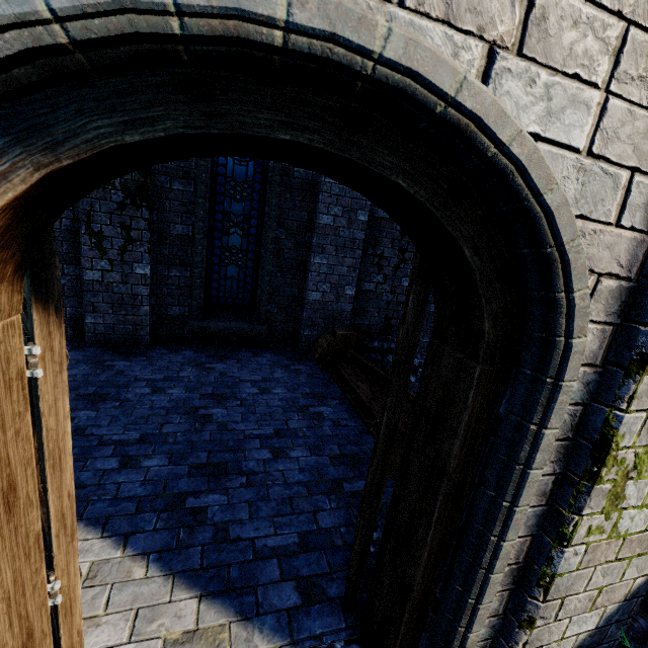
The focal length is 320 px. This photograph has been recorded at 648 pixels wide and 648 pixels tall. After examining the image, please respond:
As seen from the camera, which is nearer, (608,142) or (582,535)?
(608,142)

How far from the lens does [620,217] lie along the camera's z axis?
1204 millimetres

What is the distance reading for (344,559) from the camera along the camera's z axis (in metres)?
2.58

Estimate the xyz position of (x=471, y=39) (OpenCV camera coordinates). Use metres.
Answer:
(0.40, -0.77, 0.87)

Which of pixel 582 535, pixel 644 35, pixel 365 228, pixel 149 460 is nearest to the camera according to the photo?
pixel 644 35

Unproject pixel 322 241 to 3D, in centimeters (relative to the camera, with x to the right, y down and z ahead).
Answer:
(-3, -160, 628)

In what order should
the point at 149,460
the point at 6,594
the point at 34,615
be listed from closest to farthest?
the point at 6,594
the point at 34,615
the point at 149,460

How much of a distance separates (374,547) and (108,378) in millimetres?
4428

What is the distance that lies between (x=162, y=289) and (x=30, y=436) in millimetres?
5221

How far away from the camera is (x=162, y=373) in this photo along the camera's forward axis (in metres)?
5.11

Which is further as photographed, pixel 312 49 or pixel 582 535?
pixel 582 535

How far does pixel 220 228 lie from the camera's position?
6.38 m

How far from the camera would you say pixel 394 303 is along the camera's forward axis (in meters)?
7.45

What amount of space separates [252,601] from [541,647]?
1745 millimetres

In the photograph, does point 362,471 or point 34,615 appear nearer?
point 34,615

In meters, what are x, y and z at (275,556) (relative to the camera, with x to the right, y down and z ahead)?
(-0.37, 1.81, 2.52)

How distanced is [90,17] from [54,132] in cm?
29

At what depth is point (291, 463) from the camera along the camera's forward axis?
140 inches

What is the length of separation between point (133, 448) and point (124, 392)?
1281 millimetres

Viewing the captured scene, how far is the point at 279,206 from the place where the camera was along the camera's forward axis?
614 cm

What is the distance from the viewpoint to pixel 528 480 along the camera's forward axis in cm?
129

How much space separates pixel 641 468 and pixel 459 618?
1129 mm

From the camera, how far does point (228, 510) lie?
2855 mm
